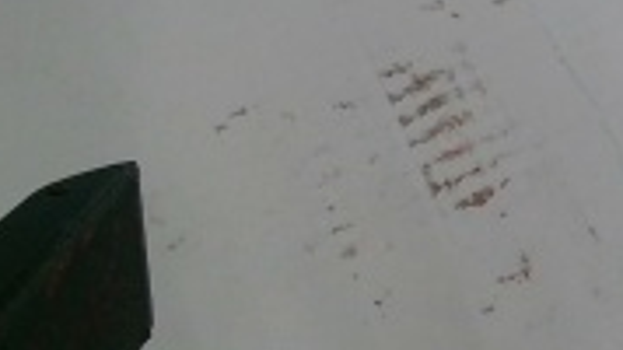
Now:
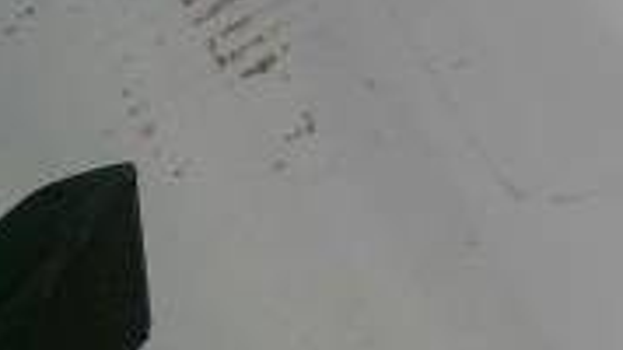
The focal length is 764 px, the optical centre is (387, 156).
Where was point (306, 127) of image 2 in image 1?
[521, 271]
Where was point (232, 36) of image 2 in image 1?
[449, 163]
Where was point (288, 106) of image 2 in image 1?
[503, 245]
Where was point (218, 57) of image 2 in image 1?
[432, 184]
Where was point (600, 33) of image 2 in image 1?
out of view
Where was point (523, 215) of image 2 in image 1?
out of view
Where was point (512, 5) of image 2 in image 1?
out of view
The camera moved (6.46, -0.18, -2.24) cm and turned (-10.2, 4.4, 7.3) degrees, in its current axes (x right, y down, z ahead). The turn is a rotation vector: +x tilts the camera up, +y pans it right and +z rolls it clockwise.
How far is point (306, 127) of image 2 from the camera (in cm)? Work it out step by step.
Same point in image 1: (521, 271)
Lens distortion: small
With the camera's turn undone = (521, 271) rotated by (10.2, -4.4, -7.3) degrees = (465, 120)
Shift in x = 465 - 306 = 159 px
Pixels from centre = 465 - 387 = 78 px
Depth = (focal length × move right - pixels from centre × move ahead) / shift = (764 × 6.46 - 78 × (-2.24)) / 159 = (4935.44 - (-174.72)) / 159 = 5110.16 / 159 = 32.1 cm
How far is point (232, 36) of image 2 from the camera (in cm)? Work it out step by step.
Same point in image 1: (449, 163)
Lens distortion: small
With the camera's turn undone = (449, 163) rotated by (10.2, -4.4, -7.3) degrees = (382, 22)
Shift in x = 382 - 232 = 150 px
Pixels from centre = 382 - 387 = -5 px
Depth = (focal length × move right - pixels from centre × move ahead) / shift = (764 × 6.46 - (-5) × (-2.24)) / 150 = (4935.44 - 11.2) / 150 = 4924.24 / 150 = 32.8 cm
